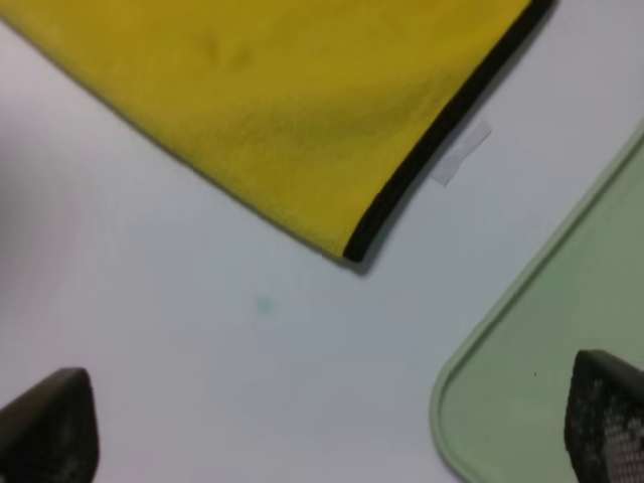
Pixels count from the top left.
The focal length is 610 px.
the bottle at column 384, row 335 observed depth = no bottle in view
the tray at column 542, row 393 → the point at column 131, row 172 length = 23.1 centimeters
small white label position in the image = column 460, row 153
